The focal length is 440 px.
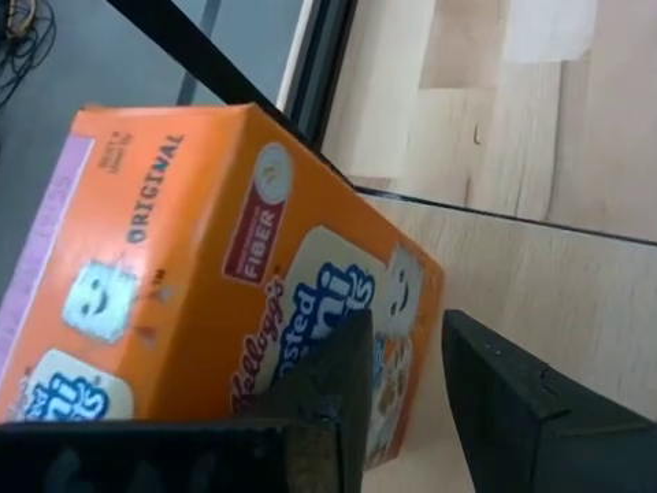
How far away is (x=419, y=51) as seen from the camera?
0.253m

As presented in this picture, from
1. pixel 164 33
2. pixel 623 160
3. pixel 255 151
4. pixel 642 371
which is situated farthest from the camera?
pixel 623 160

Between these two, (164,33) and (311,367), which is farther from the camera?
(164,33)

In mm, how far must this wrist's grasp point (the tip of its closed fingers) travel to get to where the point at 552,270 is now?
75

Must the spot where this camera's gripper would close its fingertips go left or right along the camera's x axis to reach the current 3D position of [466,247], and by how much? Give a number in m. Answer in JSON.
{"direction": "right", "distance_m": 0.033}

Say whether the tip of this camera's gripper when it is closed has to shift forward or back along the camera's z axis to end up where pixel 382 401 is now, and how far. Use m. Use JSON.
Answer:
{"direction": "forward", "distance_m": 0.022}

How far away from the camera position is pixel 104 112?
0.077 meters

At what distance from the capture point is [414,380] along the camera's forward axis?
0.505 ft

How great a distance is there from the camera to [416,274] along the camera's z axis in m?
0.136

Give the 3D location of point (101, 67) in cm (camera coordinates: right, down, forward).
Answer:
(-92.8, -73.6, 190.9)

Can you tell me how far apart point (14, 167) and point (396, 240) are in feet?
7.603

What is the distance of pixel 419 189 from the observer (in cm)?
23.1

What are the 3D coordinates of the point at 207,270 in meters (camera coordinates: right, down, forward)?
(-0.017, 0.003, 0.064)

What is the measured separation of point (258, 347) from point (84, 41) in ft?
7.814

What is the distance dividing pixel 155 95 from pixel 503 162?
1748 millimetres

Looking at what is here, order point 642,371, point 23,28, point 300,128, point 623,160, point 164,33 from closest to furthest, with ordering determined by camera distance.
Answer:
point 164,33 < point 642,371 < point 623,160 < point 300,128 < point 23,28

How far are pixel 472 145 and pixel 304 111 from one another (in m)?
0.098

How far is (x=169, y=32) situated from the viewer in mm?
111

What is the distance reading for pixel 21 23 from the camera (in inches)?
89.16

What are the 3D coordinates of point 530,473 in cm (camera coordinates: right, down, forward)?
(2.8, 3.2, 5.9)

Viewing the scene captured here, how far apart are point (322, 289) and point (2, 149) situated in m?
2.462

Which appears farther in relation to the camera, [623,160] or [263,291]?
[623,160]

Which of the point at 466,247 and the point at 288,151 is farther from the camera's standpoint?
the point at 466,247

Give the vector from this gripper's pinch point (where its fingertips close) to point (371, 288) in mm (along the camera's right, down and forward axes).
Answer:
(-9, -10, 2)

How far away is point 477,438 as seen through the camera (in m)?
0.079

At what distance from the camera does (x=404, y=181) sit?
23.6 cm

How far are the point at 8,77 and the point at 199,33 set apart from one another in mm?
2643
